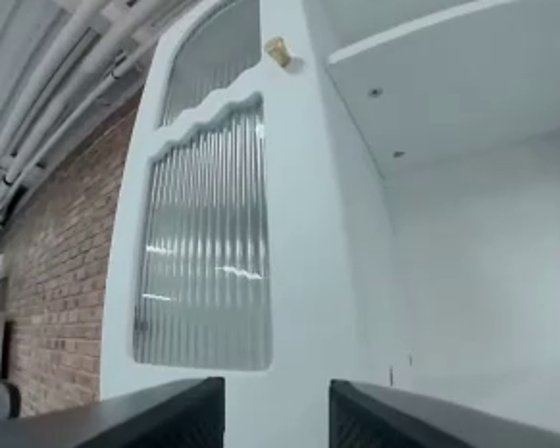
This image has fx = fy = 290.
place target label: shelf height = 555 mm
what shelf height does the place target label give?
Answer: The label gives a shelf height of 555 mm.
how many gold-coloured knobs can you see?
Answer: There is one gold-coloured knob in view.
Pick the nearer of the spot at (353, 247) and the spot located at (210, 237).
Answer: spot at (353, 247)
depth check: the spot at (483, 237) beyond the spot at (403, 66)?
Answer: yes
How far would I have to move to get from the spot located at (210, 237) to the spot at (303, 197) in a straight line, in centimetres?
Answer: 9.9
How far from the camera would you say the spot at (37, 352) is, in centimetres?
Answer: 113.3
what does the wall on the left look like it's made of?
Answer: The wall on the left looks like it's made of brick.
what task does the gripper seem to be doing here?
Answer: Opening or closing a cabinet
